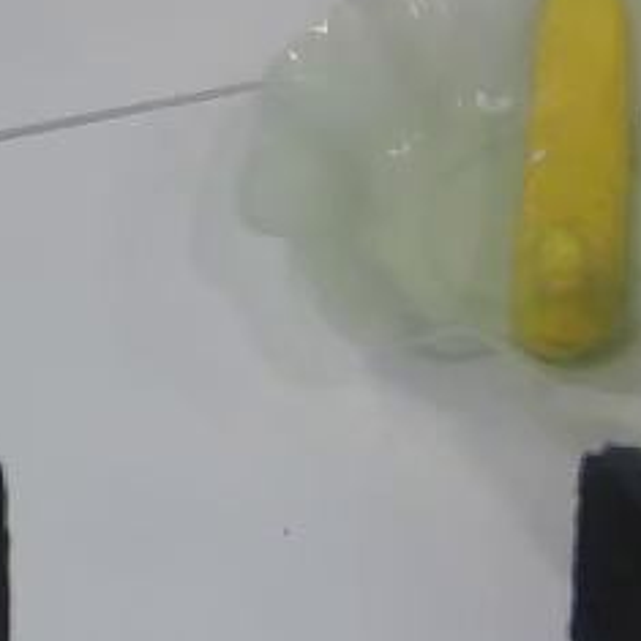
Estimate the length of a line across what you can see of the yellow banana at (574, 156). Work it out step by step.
True size ~ 3.5 cm
Opposite edges: (526, 155), (627, 158)
Size in pixels = sqrt((627 - 526)**2 + (158 - 155)**2) = 101 px
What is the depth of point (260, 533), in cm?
44.7
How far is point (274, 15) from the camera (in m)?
0.630
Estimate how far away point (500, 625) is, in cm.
41.0
